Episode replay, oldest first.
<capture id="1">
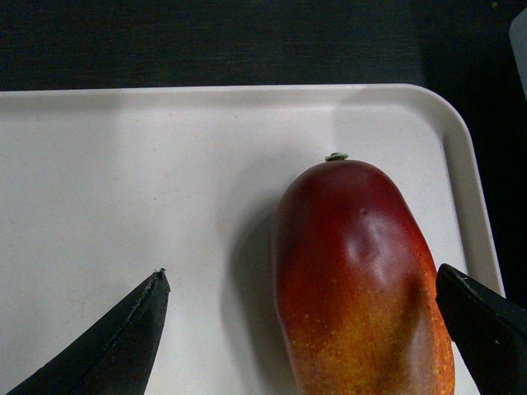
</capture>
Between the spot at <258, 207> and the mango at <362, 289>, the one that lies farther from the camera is the spot at <258, 207>.
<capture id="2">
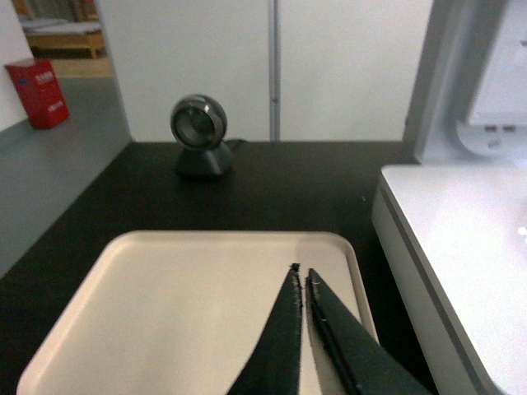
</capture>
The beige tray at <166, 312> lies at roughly 33.6 centimeters from the camera.
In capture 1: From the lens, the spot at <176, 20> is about 17.8 centimeters away.
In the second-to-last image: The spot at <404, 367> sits 9.9 centimeters from the camera.
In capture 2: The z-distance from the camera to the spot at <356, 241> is 42.5 centimeters.
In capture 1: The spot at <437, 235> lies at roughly 16.4 centimeters from the camera.
